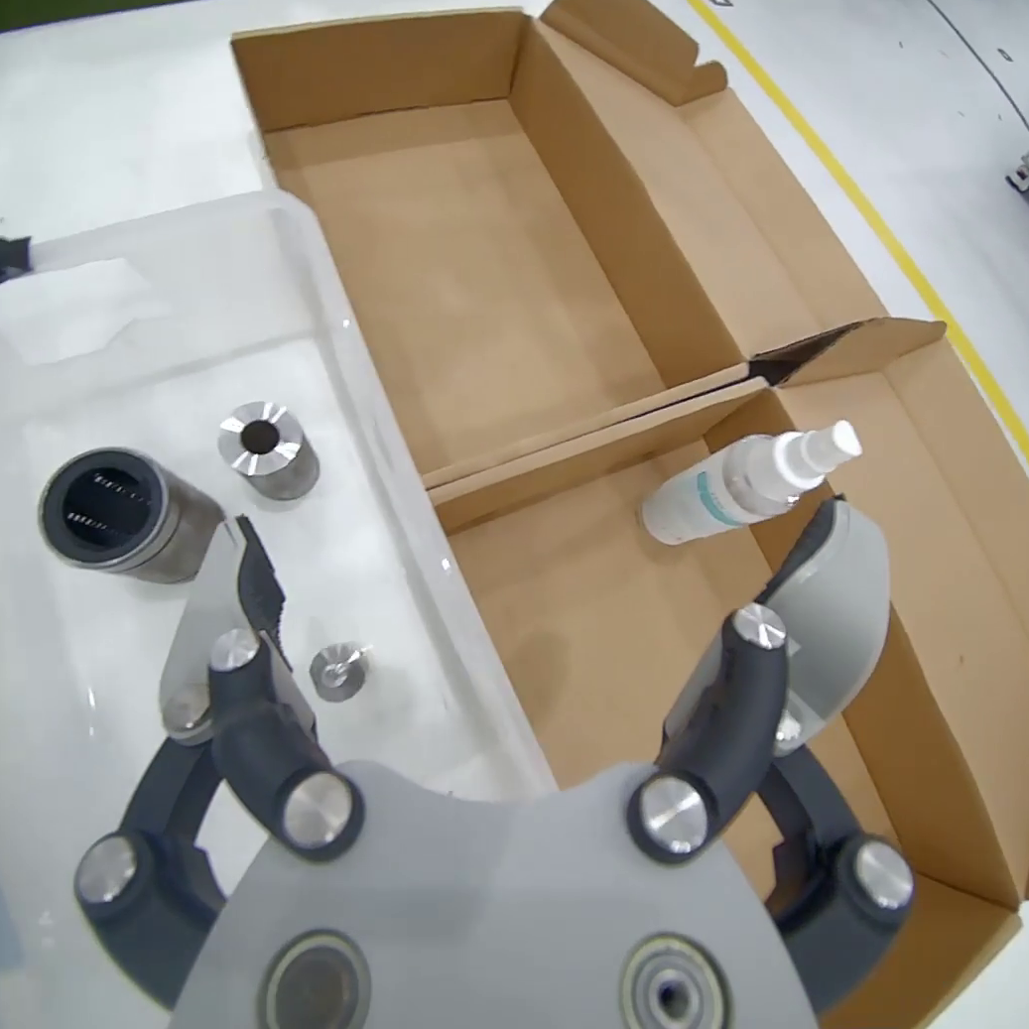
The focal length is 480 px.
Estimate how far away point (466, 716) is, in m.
0.257
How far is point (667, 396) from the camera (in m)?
0.256
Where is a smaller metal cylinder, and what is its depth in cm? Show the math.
Pixel: (262, 441)
Opposite edges: (244, 477), (298, 423)
Size in pixels = √((298 - 244)² + (477 - 423)²) = 76 px
Real size ≈ 3.6 cm
Depth = focal length · real size / size in pixels = 480 · 3.6 / 76 = 22.7 cm
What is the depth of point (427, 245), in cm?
33.3
